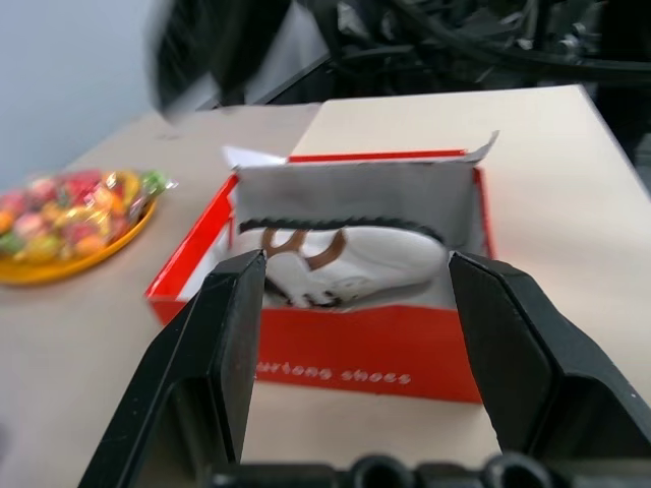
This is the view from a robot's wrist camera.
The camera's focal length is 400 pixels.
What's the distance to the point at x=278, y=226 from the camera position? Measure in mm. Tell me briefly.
From the lens, the point at x=278, y=226 is about 309 mm away.
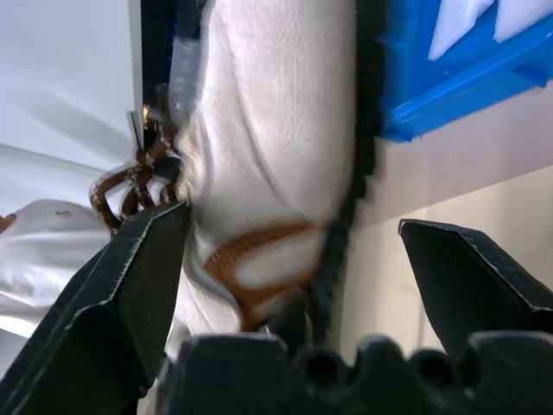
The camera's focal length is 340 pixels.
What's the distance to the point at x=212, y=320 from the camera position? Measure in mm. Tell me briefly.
From the lens, the point at x=212, y=320 is about 106 mm away.
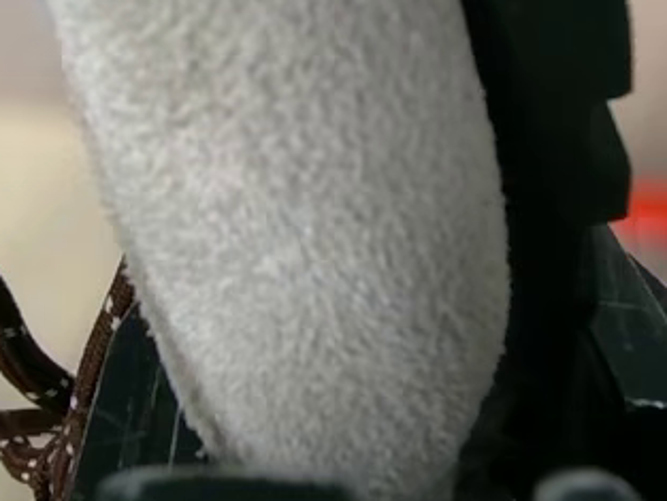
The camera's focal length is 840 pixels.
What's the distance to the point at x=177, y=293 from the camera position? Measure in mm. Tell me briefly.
From the lens, the point at x=177, y=293 is about 60 mm away.
